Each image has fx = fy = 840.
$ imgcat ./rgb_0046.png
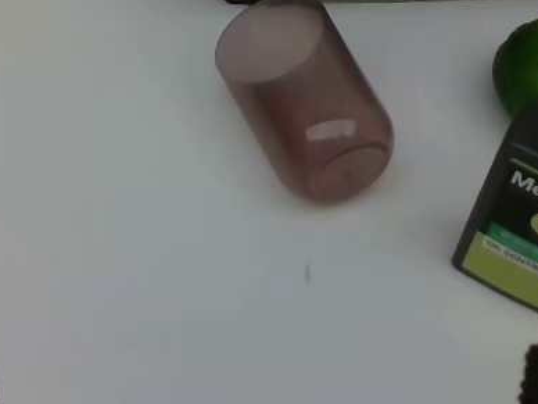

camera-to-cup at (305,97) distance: 40.9 cm
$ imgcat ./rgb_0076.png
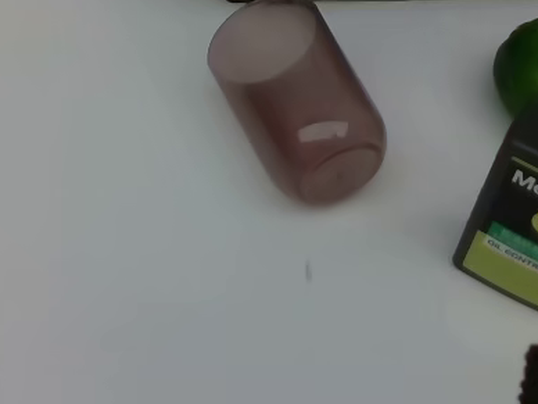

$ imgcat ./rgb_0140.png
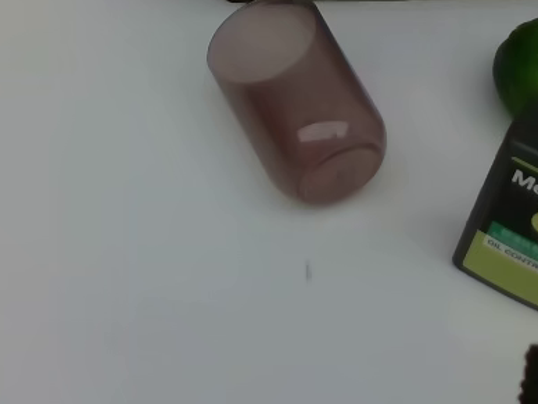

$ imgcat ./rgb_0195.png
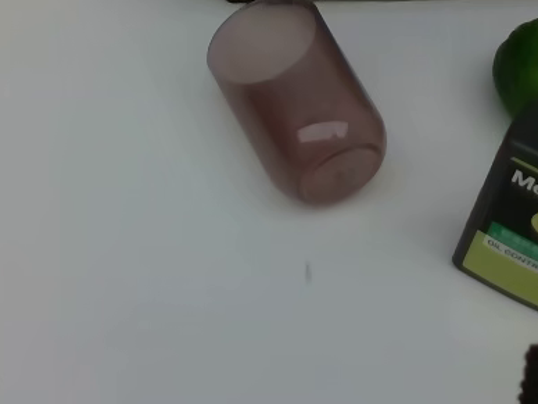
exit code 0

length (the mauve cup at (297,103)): 11.3 cm
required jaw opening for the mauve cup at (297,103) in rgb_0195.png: 6.1 cm
